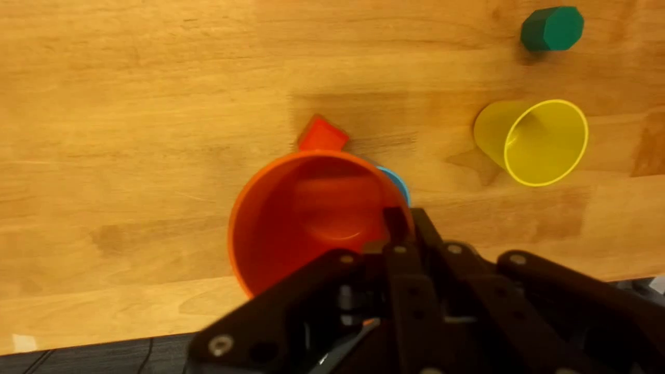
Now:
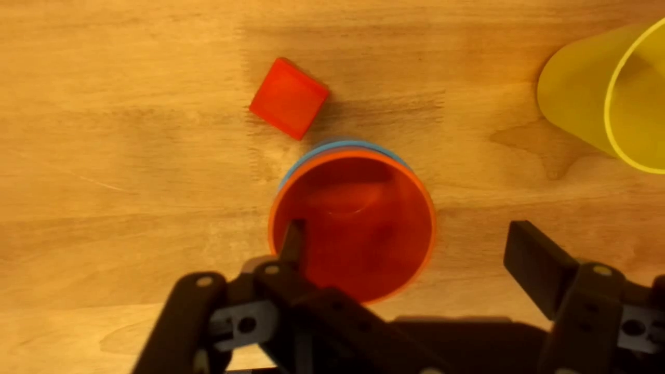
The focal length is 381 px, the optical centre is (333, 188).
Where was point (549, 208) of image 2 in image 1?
[483, 203]
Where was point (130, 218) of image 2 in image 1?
[208, 219]
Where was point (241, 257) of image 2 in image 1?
hidden
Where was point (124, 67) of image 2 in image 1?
[211, 120]
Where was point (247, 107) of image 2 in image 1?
[291, 144]
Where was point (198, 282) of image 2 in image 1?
on the gripper
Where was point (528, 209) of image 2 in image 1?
[470, 204]
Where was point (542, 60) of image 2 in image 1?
[476, 112]
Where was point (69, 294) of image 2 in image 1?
[160, 273]
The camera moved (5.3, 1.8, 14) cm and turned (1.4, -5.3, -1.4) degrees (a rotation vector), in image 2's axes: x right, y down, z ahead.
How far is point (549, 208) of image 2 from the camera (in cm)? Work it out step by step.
In image 1: (483, 203)
Lens distortion: small
With the camera's turn undone = (483, 203) rotated by (-1.4, 5.3, 1.4) degrees = (525, 217)
Parallax in x = 525 − 549 = -24 px
Pixels from centre = 525 − 333 = 192 px
Depth = (focal length × move right − pixels from centre × move ahead) ÷ parallax = (381 × 5.3 − 192 × 14) ÷ (-24) = (2019.3 − 2688) ÷ (-24) = -668.7 ÷ (-24) = 27.9 cm
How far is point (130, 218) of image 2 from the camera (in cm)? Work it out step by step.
In image 1: (208, 219)
Lens distortion: small
With the camera's turn undone = (208, 219) rotated by (-1.4, 5.3, 1.4) degrees = (245, 225)
Parallax in x = 245 − 130 = 115 px
Pixels from centre = 245 − 333 = -88 px
Depth = (focal length × move right − pixels from centre × move ahead) ÷ parallax = (381 × 5.3 − (-88) × 14) ÷ 115 = (2019.3 − (-1232)) ÷ 115 = 3251.3 ÷ 115 = 28.3 cm
